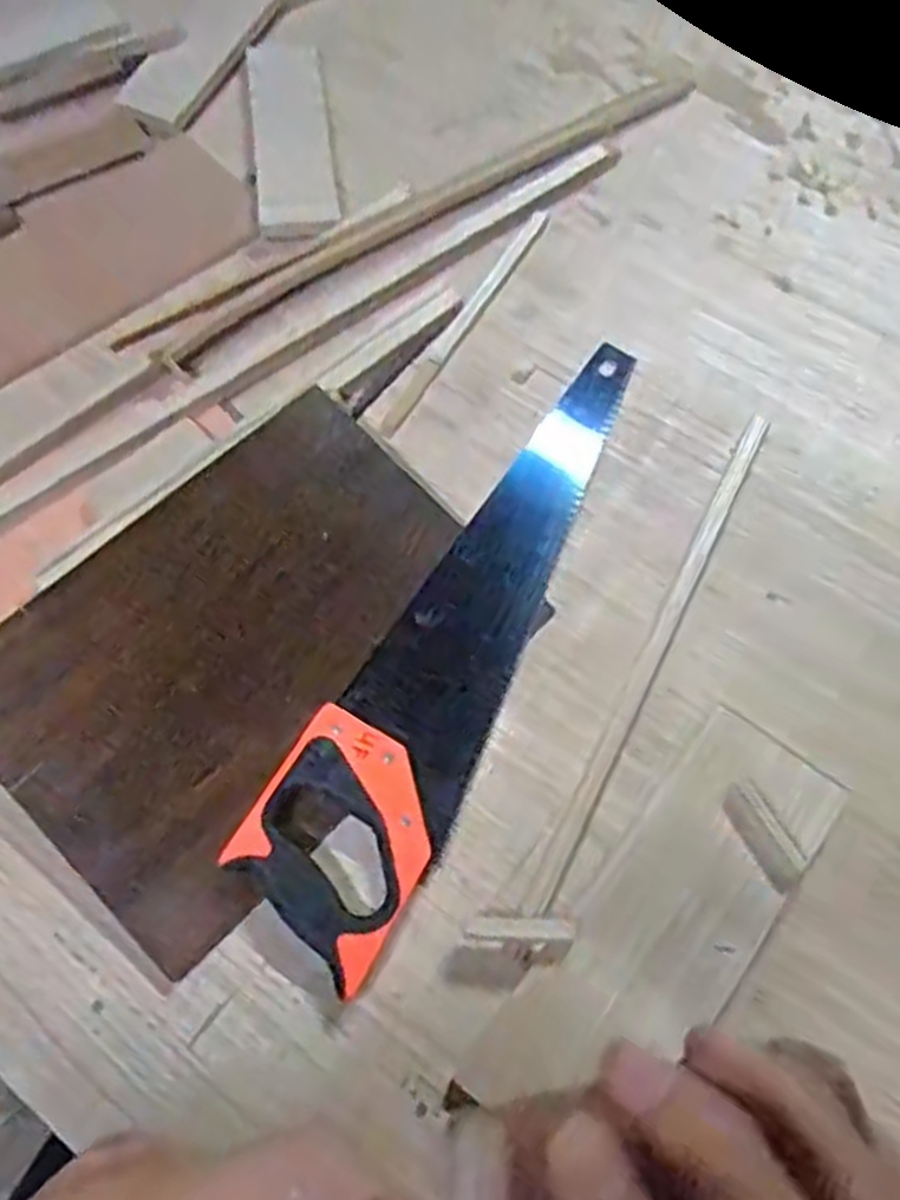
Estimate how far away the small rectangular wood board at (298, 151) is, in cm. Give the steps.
Opposite edges: (284, 43), (300, 235)
Physical size ≈ 18.8 cm
Size in the image = sqrt((300 - 284)^2 + (235 - 43)^2) = 193 px
Focal length ≈ 910 px
Distance = focal length * physical size / size in the image = 910 * 18.8 / 193 = 88.6 cm
